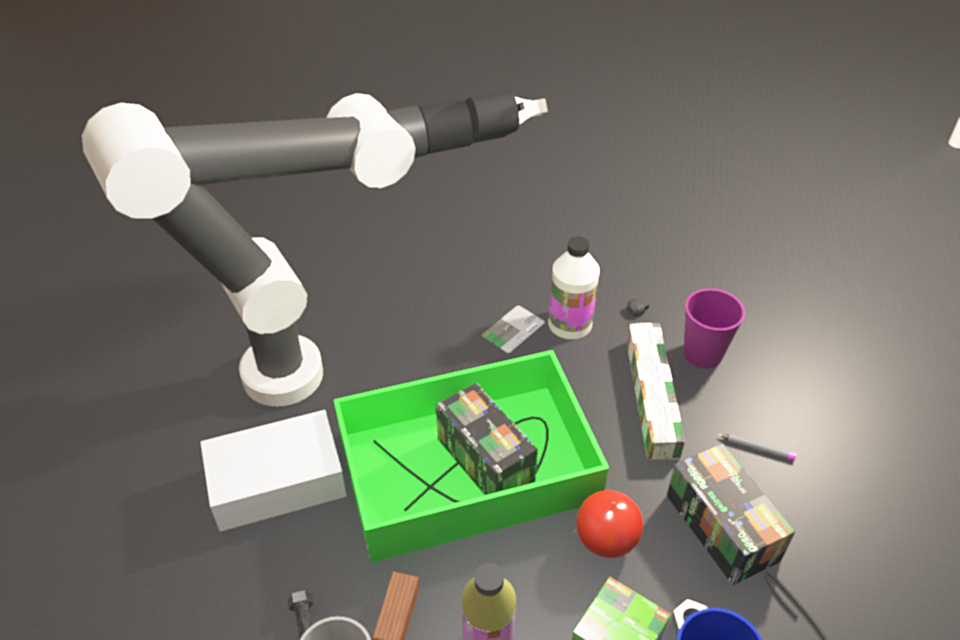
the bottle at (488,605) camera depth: 0.91 m
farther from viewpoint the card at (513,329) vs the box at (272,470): The card
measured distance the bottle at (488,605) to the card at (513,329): 0.52 m
